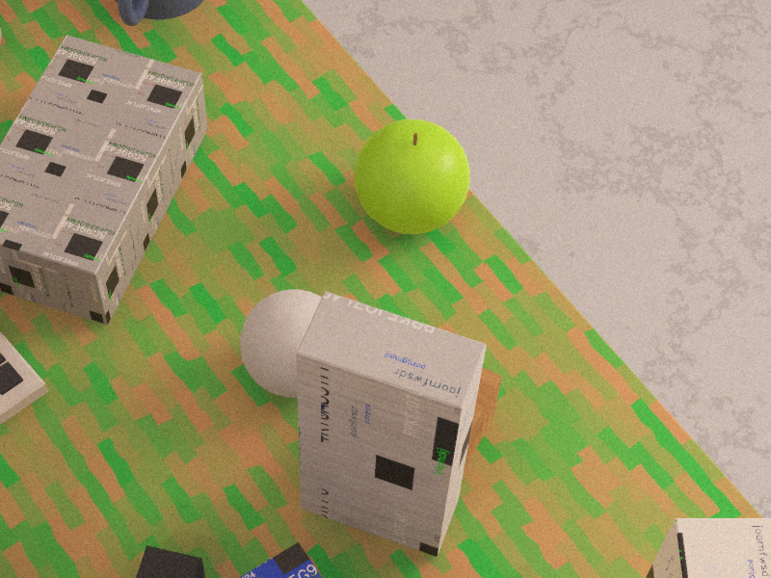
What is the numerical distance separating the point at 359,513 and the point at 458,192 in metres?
0.226

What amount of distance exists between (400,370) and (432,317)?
9.49 inches

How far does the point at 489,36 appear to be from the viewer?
7.027 ft

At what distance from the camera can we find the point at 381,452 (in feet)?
2.622

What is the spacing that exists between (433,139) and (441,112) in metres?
1.107

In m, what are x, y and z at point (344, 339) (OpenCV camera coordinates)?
(-0.020, 0.025, 0.747)

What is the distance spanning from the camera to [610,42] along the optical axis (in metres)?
2.143

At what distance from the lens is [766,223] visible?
1.983 m

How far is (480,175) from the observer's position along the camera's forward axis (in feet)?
6.589

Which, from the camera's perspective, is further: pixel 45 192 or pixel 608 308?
pixel 608 308

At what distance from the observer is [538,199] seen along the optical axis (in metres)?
1.990

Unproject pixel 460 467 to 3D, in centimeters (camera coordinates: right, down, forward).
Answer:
(4.2, 10.0, 84.0)

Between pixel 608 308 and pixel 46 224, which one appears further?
pixel 608 308

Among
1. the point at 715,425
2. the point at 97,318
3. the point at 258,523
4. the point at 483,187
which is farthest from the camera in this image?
the point at 483,187

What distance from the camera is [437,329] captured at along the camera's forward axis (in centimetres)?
75.1

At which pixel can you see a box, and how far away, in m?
[93,173], 0.953 m

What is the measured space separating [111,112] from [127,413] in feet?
0.657

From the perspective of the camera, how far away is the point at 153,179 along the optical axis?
0.969m
